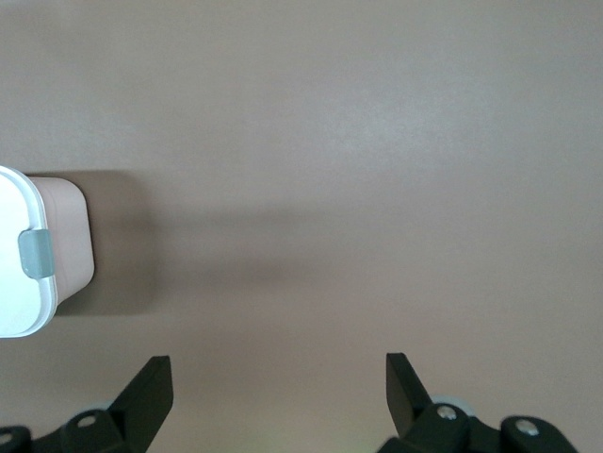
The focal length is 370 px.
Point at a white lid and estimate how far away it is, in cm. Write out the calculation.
Position in the image: (28, 283)
Edge pixels: (28, 179), (28, 334)
Size in the image = 334 − 179 = 155 px
Actual size ≈ 21.6 cm
Depth = focal length × actual size / size in the image = 370 × 21.6 / 155 = 51.6 cm
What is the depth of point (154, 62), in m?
0.576
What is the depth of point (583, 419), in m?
0.631
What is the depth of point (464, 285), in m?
0.605
